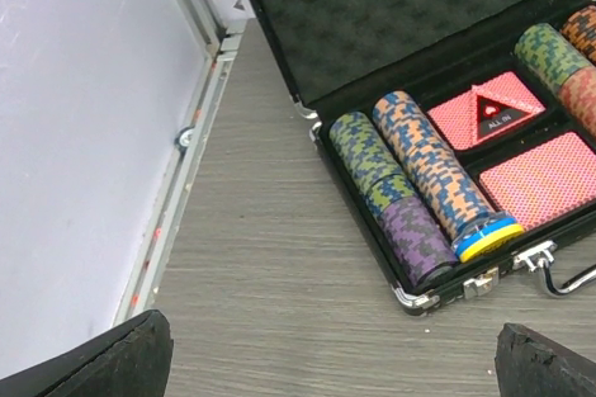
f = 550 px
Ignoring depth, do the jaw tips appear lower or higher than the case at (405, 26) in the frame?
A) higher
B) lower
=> B
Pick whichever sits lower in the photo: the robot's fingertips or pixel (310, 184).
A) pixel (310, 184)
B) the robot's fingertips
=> B
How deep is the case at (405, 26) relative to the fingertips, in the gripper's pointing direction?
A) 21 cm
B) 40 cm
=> B
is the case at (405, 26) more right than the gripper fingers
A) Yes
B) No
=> A
